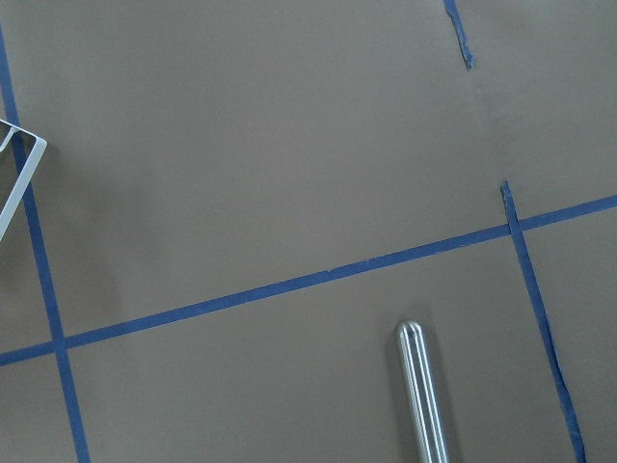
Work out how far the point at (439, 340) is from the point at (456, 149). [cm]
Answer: 16.7
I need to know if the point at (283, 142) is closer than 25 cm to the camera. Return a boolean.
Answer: false
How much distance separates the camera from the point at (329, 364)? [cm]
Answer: 37.6
